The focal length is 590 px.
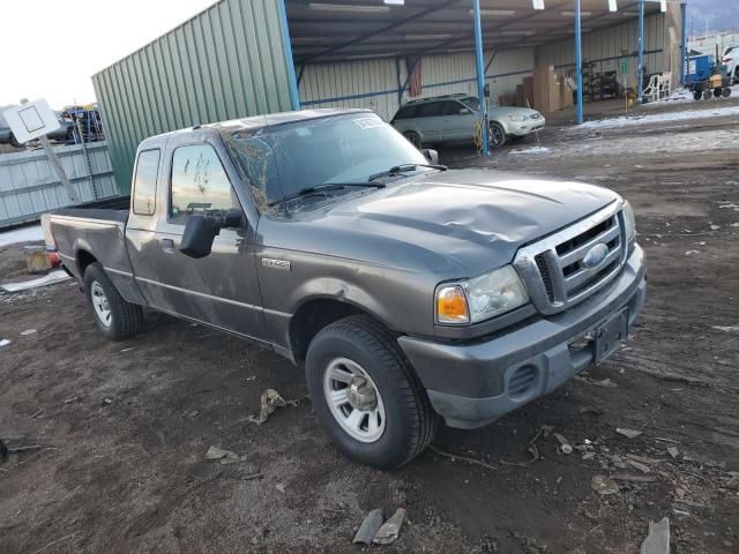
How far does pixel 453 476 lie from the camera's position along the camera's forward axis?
3.09 m

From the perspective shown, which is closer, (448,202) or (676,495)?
(676,495)

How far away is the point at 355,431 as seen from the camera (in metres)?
3.24

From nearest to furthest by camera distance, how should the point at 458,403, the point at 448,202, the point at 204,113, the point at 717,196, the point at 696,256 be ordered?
the point at 458,403 → the point at 448,202 → the point at 696,256 → the point at 717,196 → the point at 204,113

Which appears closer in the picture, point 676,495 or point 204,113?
point 676,495

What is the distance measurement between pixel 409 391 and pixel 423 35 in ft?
75.9

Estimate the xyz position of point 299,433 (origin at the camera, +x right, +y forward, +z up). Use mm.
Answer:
(-445, 3740, -996)

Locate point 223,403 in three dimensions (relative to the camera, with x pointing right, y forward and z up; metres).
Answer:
(-1.07, 4.30, -0.93)

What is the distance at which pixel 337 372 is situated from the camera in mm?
3211

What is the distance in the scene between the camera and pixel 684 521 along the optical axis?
2543mm

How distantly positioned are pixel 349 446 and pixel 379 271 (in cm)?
108

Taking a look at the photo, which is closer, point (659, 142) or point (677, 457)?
point (677, 457)

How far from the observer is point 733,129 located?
14.6 m

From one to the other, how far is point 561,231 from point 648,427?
126 centimetres

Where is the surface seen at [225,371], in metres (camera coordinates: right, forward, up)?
(-1.19, 4.86, -0.78)

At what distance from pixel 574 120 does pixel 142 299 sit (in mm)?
22674

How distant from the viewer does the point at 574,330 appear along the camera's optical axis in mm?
2803

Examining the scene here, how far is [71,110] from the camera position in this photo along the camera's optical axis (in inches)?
906

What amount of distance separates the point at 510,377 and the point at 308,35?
1876cm

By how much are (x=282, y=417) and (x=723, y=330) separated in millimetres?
3211

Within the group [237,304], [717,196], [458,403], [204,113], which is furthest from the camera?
[204,113]

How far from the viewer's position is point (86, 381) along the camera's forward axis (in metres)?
5.10

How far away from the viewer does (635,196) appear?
29.7ft
